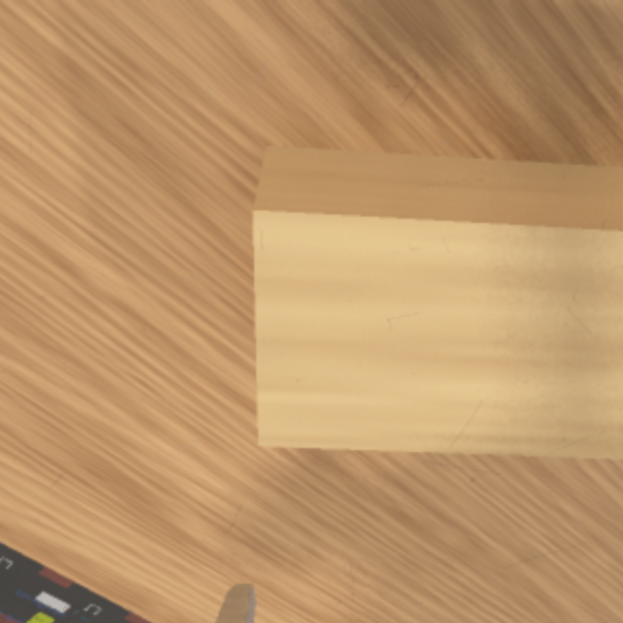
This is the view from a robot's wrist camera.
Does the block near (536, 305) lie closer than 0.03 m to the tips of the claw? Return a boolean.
False
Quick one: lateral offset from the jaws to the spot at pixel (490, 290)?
Just about 0.002 m right.
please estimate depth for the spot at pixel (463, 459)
Approximately 0.205 m.
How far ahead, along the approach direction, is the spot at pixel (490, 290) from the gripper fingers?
0.045 m or so.
